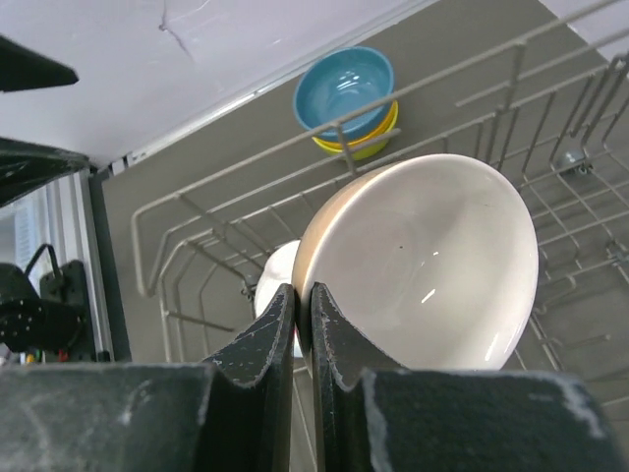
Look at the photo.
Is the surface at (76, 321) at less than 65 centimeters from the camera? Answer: Yes.
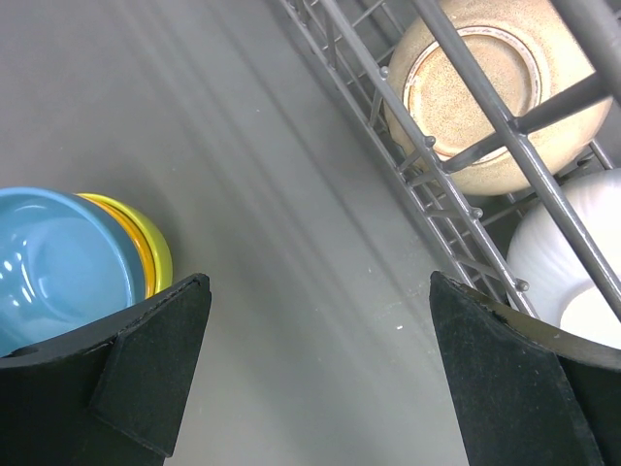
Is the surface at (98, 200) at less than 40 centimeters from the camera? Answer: Yes.
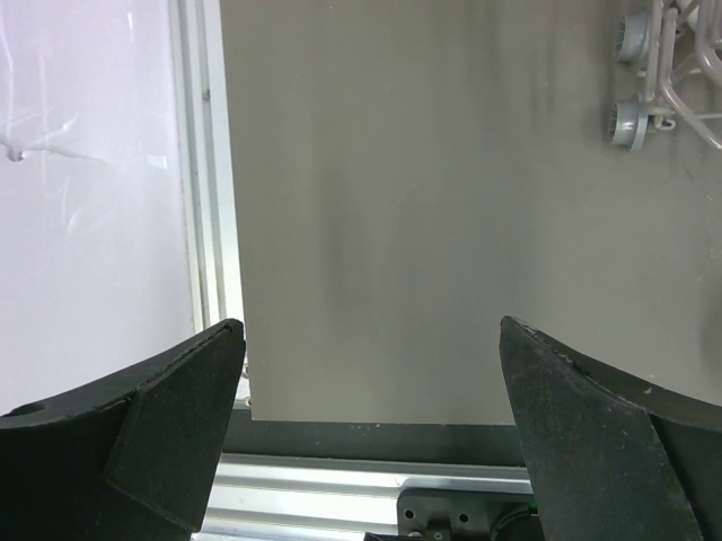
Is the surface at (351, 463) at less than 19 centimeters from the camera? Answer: No.
